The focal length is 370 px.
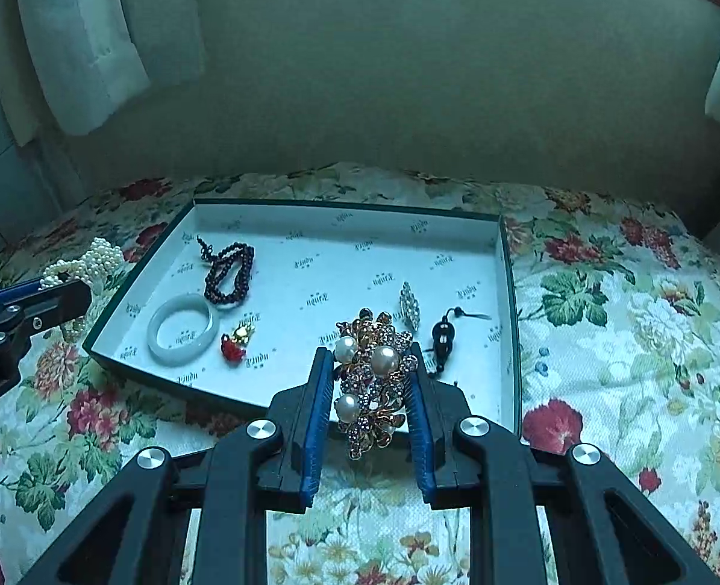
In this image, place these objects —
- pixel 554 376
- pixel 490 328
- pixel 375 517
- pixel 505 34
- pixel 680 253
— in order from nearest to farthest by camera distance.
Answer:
1. pixel 375 517
2. pixel 554 376
3. pixel 490 328
4. pixel 680 253
5. pixel 505 34

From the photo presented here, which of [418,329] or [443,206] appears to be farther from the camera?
[443,206]

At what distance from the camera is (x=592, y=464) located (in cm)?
5.9

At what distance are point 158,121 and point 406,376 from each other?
2.049 feet

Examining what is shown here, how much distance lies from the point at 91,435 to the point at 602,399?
0.40 m

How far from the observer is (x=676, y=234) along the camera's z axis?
14.20 inches

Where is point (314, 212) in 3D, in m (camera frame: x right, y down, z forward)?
(-0.045, -0.079, 0.359)

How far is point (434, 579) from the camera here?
16.1 centimetres

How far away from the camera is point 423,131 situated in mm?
492

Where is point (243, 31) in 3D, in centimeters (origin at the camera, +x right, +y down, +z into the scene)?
(-16.8, -36.2, 40.6)

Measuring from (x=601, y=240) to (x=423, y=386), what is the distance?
393 millimetres

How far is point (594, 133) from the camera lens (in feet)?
1.43

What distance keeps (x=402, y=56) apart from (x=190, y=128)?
35.4cm

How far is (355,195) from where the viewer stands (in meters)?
0.42

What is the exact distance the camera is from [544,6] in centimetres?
32.4

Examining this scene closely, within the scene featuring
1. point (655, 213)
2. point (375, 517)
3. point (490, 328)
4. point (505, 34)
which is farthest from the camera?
point (655, 213)

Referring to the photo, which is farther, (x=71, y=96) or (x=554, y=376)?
(x=71, y=96)

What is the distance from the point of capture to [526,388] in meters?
0.24

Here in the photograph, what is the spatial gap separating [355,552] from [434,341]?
15.6cm

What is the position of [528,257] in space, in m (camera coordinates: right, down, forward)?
(0.173, -0.034, 0.352)

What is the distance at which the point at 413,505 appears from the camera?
0.642 feet

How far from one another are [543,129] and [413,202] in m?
0.25

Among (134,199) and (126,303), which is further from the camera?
(134,199)
